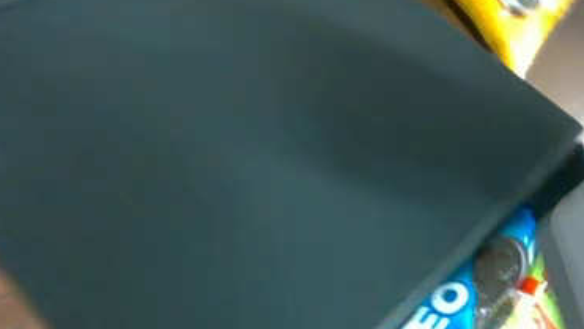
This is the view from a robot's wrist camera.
Distance, the surface at (251, 29) to the surface at (306, 192)?
About 8.2 centimetres.
In three-dimensional space, how far apart are the surface at (136, 30) and the surface at (14, 172)?
I get 7.1 centimetres.
Check if the surface at (55, 19) is closer to camera than the surface at (306, 192).
No
Give the depth of the surface at (14, 172) relative to the camera.
17.6 centimetres or so.
Judging from the image, how far is the surface at (55, 19) from the surface at (85, 129)?
approx 4.9 centimetres
Estimate the camera's range to the surface at (251, 29).
22.2 centimetres from the camera.
Give the depth of the surface at (85, 129) relative to the camera.
Its depth is about 18.8 centimetres.
